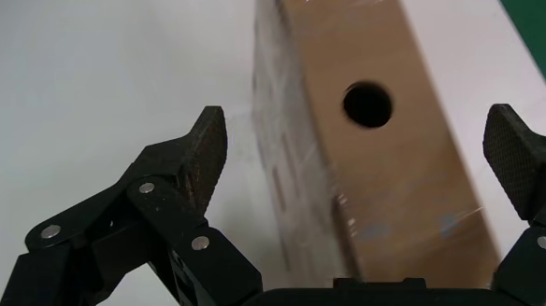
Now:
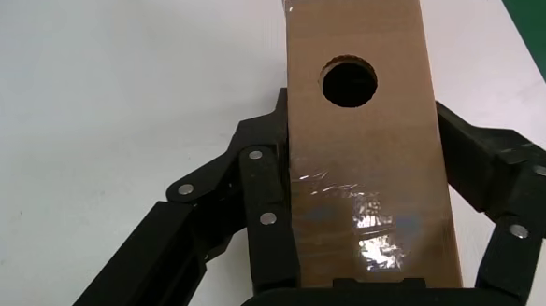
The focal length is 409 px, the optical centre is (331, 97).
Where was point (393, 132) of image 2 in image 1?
[415, 148]
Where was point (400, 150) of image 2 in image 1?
[423, 165]
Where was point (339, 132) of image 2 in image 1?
[364, 148]
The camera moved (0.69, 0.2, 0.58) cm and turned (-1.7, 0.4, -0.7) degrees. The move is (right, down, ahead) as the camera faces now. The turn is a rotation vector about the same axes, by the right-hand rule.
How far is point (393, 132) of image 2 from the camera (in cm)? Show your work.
Same point in image 1: (415, 148)
Lens distortion: small
Without the rotation = (415, 148) rotated by (1.7, -0.4, 0.7) degrees = (411, 137)
Shift in x = 411 − 393 = 18 px
Pixels from centre = 411 − 331 = 80 px
Depth = (focal length × move right − pixels from centre × move ahead) / shift = (409 × 0.69 − 80 × 0.58) / 18 = (282.21 − 46.4) / 18 = 235.81 / 18 = 13.1 cm
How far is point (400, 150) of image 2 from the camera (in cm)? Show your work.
Same point in image 1: (423, 165)
Lens distortion: small
Without the rotation = (423, 165) rotated by (1.7, -0.4, 0.7) degrees = (419, 154)
Shift in x = 419 − 400 = 19 px
Pixels from centre = 419 − 331 = 88 px
Depth = (focal length × move right − pixels from centre × move ahead) / shift = (409 × 0.69 − 88 × 0.58) / 19 = (282.21 − 51.04) / 19 = 231.17 / 19 = 12.2 cm
